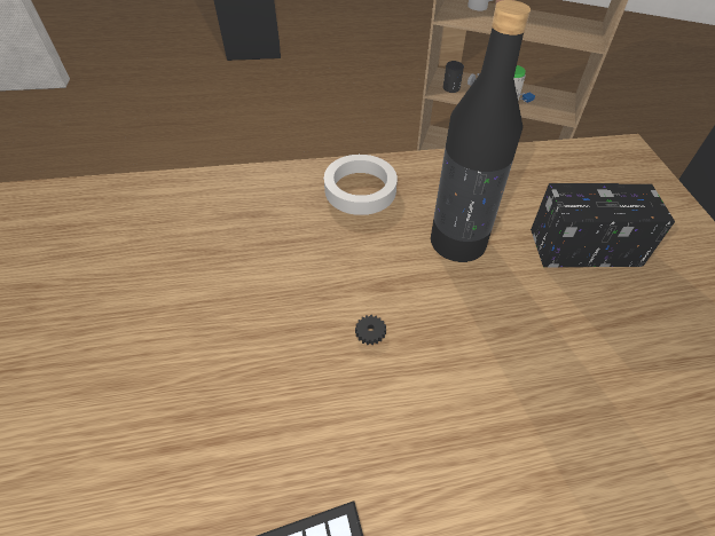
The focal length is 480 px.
farthest of the bottle at pixel column 481, row 143 and point column 636, row 175: point column 636, row 175
nearer the camera, the gear at pixel column 368, row 335 or point column 537, row 31: the gear at pixel column 368, row 335
camera depth of the box at pixel column 599, row 225: 21.0 in
3D dist the bottle at pixel column 481, row 143 to the box at pixel column 599, row 225: 7.5 in
